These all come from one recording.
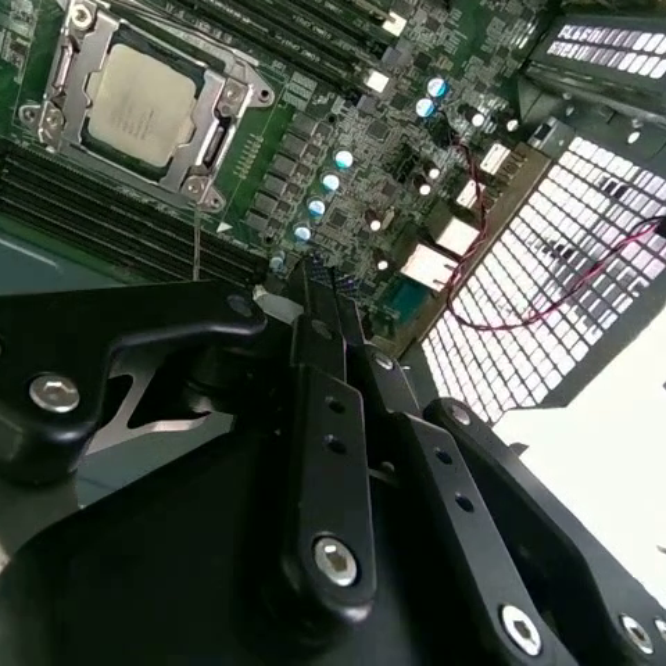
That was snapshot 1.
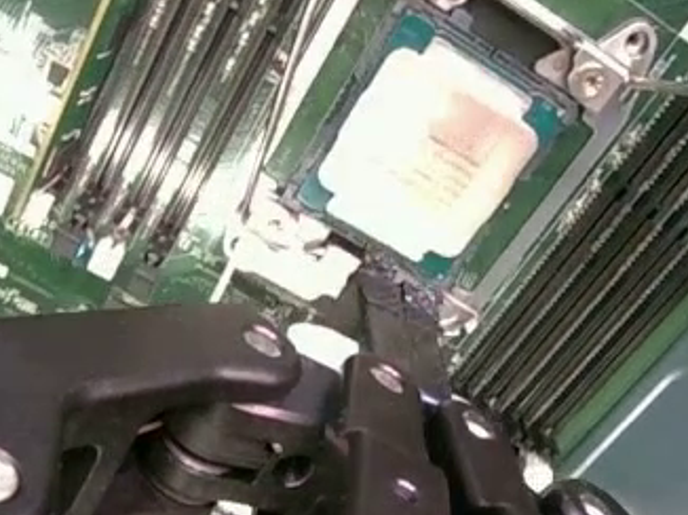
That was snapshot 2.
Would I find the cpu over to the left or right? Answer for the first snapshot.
left

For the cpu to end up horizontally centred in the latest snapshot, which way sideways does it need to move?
left

